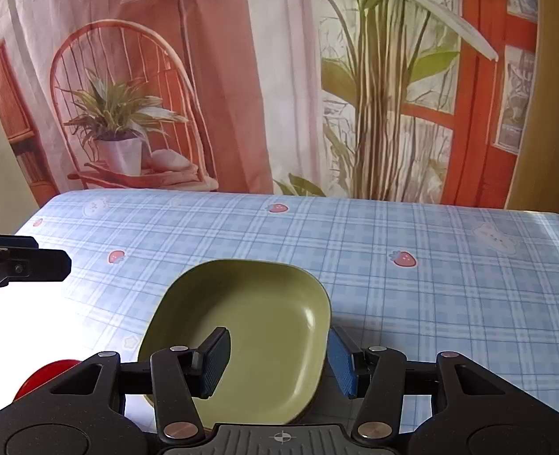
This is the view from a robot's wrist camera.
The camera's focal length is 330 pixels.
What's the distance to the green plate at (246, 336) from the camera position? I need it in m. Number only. 0.278
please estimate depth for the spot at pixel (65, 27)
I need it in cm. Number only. 46.8
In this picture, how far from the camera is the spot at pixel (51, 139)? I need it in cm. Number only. 69.4
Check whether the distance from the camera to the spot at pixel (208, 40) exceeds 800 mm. no
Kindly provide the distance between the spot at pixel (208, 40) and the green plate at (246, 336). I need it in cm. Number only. 42.1
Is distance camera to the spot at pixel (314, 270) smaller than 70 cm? yes
